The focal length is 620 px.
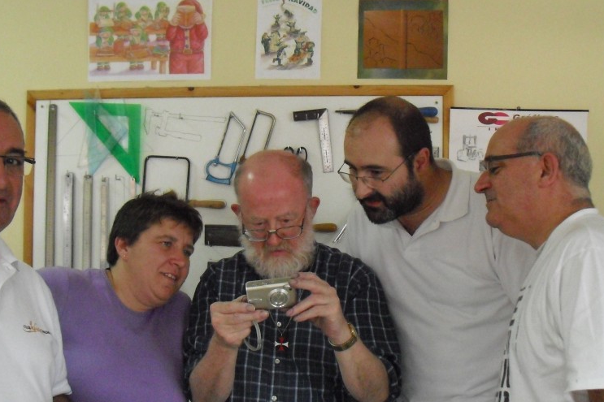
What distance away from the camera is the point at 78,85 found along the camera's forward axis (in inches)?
112

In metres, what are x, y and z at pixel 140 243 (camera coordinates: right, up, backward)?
(-0.52, -0.14, -1.96)

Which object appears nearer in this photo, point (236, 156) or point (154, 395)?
point (154, 395)

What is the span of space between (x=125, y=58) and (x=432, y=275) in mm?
1771

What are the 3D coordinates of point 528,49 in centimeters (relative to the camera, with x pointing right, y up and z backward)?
(97, 65, -266)

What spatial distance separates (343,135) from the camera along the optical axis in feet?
8.92

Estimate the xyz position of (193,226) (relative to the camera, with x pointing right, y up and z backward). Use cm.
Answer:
(-36, -9, -203)

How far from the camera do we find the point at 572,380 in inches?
49.6

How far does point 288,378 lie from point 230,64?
4.94ft

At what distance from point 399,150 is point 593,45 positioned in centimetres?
132

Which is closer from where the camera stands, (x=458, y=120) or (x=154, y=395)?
(x=154, y=395)

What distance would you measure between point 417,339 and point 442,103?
1.14 meters

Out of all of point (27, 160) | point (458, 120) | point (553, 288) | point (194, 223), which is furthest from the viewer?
point (458, 120)

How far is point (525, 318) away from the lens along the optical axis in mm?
1440

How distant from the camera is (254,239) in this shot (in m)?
1.91

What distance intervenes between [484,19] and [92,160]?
1869 millimetres

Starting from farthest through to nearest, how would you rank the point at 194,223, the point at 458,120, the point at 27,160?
the point at 458,120, the point at 194,223, the point at 27,160

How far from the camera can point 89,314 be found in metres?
1.91

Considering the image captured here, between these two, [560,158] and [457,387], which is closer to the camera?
[560,158]

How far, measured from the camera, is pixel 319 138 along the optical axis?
2.71 metres

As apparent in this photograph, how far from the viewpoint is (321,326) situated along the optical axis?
5.45 ft

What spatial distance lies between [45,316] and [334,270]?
0.87m

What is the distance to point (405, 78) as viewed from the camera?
268 cm
